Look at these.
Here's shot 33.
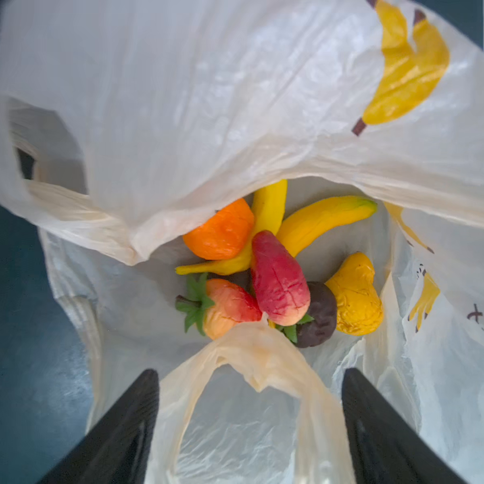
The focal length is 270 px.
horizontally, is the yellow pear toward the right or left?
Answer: right
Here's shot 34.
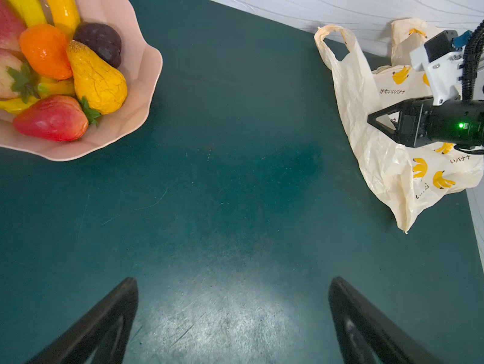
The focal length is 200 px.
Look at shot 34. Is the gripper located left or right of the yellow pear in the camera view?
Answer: right
